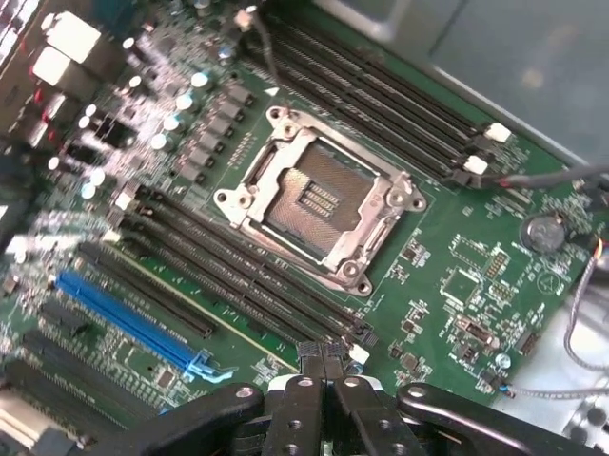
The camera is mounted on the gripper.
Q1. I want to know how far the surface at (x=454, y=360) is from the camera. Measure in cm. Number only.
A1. 20.9

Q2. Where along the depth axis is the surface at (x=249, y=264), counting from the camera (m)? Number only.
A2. 0.211

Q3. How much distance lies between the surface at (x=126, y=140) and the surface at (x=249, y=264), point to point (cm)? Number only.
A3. 10.3

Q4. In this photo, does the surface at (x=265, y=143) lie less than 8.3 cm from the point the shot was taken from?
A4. No

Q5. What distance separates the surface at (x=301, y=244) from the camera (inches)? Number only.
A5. 8.3

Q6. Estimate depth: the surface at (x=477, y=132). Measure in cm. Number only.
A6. 19.9

